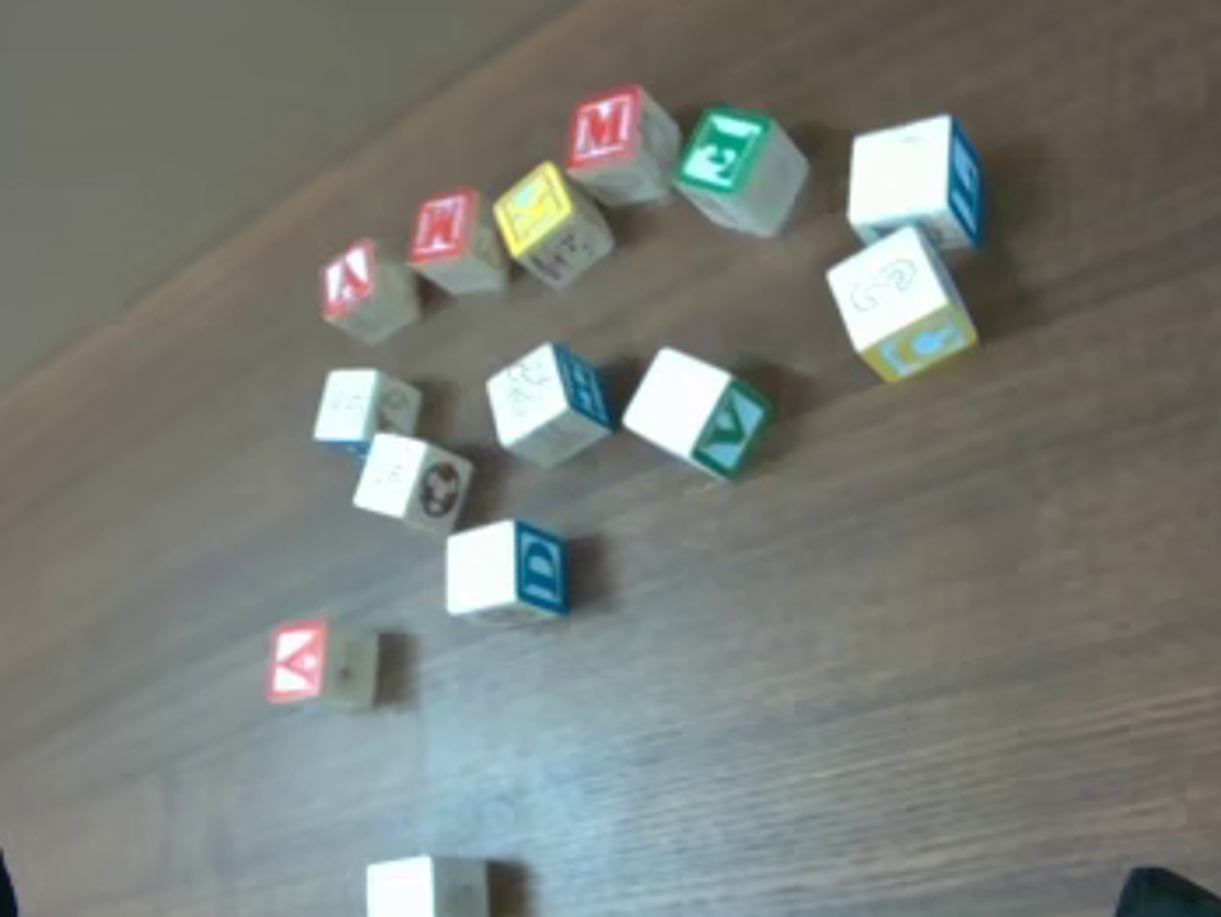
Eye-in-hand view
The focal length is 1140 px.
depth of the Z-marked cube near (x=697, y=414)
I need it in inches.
14.3 in
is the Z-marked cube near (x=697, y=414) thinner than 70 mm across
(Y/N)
Y
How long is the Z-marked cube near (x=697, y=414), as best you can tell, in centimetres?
4.2 cm
